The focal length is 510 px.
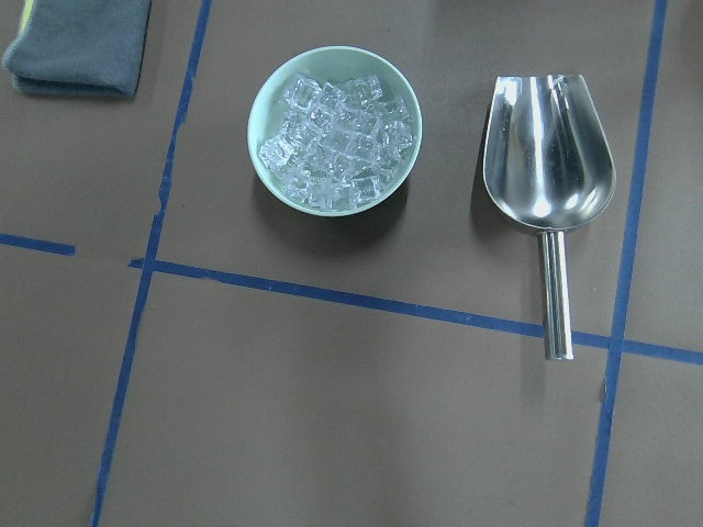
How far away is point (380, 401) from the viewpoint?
0.42 meters

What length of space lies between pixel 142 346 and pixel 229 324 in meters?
0.08

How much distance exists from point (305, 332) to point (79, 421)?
0.22m

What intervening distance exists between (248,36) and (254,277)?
22.3 cm

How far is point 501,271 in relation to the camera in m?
0.42

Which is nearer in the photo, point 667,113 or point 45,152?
point 667,113

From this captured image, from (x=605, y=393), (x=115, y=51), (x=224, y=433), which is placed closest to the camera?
(x=605, y=393)

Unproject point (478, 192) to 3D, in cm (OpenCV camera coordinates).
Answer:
(10.7, -5.9, 43.3)

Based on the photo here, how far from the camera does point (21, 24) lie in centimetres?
49.2

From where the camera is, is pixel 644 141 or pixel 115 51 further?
pixel 115 51

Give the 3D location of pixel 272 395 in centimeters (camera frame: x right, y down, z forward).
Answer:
(-6.8, 11.4, 43.1)

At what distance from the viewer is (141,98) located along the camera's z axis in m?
0.47

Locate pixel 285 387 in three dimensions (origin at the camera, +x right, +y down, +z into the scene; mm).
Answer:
(-58, 106, 431)

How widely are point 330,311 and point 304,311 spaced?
0.02m

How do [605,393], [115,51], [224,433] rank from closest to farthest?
1. [605,393]
2. [224,433]
3. [115,51]

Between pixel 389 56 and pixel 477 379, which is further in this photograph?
pixel 389 56

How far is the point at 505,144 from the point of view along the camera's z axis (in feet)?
1.33

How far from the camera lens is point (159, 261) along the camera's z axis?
0.45 metres

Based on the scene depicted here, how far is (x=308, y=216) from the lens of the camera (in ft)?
1.46

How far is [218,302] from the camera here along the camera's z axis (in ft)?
1.46

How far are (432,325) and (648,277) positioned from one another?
179 mm

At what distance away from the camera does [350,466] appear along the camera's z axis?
0.42 meters

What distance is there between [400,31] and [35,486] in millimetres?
516
